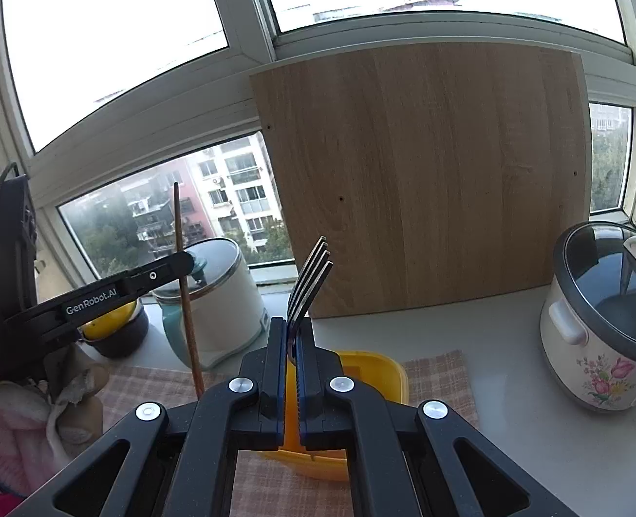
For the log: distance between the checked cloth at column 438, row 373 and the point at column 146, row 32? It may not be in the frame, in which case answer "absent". 0.722 metres
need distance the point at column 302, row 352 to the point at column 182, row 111 0.455 metres
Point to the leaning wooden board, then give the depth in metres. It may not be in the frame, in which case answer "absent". column 423, row 178, 0.393 metres
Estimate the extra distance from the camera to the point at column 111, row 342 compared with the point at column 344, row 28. 0.110 metres
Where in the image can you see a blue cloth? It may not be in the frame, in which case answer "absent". absent
